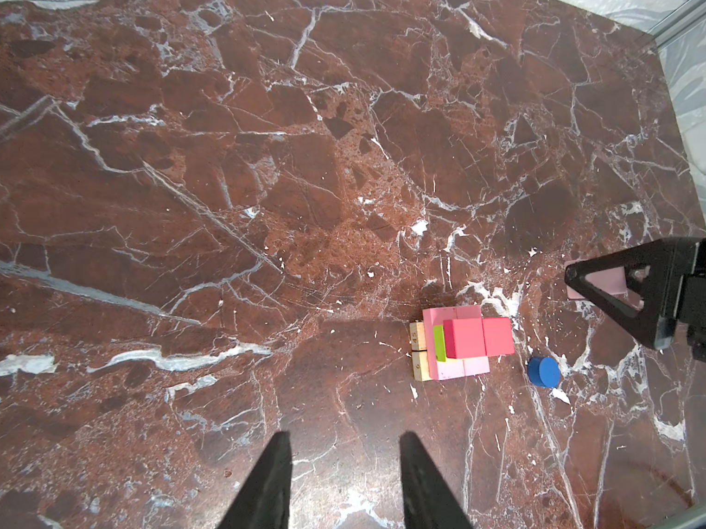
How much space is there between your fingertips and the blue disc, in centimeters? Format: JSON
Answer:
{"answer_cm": 32.3}
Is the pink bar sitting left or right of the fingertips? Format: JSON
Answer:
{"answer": "right"}
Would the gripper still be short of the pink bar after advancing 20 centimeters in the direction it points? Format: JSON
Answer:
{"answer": false}
